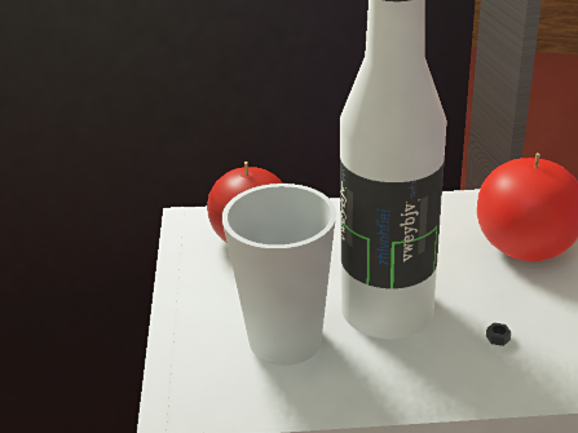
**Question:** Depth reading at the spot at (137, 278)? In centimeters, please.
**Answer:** about 114.4 centimeters

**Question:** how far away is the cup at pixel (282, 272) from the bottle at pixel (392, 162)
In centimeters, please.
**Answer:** about 8.5 centimeters

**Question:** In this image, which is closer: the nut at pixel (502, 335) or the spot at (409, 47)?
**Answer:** the spot at (409, 47)

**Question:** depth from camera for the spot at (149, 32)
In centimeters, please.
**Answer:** about 96.0 centimeters

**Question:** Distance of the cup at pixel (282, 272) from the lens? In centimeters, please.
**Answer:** about 46.8 centimeters

